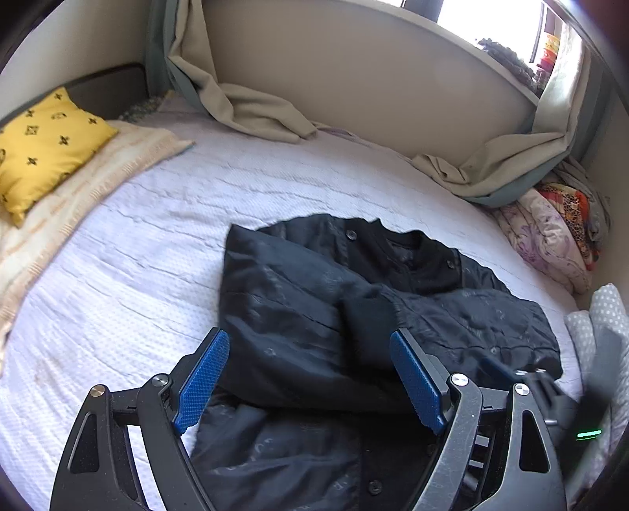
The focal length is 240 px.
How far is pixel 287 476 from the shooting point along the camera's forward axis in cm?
13.6

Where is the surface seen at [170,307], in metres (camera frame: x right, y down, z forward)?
(-0.158, 0.045, 0.245)

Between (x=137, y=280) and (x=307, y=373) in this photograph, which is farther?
(x=137, y=280)

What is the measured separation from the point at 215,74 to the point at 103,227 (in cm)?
62.0

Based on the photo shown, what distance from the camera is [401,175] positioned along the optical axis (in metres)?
0.633

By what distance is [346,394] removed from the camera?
0.598 ft

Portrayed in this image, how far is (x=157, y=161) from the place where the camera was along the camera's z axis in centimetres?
41.7

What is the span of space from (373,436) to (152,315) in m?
0.263

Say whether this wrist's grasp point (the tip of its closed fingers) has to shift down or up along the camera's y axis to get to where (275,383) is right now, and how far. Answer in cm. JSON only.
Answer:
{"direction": "down", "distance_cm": 5.8}

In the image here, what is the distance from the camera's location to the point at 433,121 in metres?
0.660

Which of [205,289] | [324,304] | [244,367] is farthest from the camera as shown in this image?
[205,289]

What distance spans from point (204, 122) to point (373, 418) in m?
0.771

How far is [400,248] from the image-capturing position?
388mm

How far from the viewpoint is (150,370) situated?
0.621 feet

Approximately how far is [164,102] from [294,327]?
0.895 metres

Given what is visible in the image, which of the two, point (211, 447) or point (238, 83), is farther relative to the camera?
point (238, 83)

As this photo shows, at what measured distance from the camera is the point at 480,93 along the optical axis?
0.522m

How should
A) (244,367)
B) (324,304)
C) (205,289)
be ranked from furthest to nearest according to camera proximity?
(205,289)
(324,304)
(244,367)

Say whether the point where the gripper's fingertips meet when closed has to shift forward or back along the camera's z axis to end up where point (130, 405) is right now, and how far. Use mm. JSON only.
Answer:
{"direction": "back", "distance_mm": 73}

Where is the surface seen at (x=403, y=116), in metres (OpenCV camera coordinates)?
(0.324, -0.518, 0.671)

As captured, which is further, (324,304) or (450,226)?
(450,226)

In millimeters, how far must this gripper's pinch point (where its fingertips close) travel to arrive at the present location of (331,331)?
94

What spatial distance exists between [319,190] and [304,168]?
3.27 inches

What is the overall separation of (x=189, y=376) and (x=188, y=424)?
0.73 inches

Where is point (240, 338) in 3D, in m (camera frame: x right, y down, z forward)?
(-0.057, 0.059, 0.191)

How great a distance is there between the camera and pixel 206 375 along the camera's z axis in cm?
8.6

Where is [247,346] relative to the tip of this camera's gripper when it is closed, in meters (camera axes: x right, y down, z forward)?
(-0.050, 0.030, 0.059)
